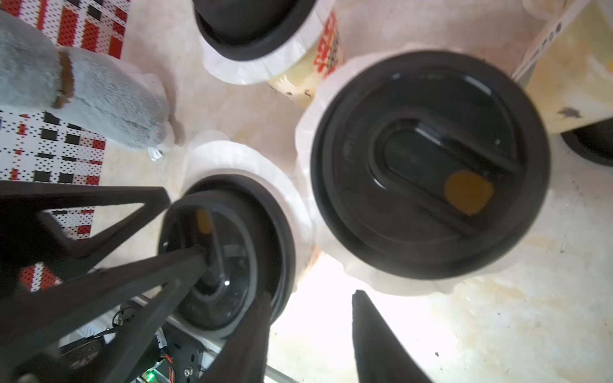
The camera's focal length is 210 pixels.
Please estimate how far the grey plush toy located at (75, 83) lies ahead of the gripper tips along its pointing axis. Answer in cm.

26.3 cm.

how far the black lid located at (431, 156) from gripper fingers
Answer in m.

0.079 m.

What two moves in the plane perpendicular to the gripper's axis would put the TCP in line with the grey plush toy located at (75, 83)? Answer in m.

Left by 0.329 m; up by 0.077 m.

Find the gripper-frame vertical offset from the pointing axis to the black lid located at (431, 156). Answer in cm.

Up by 6.1 cm.

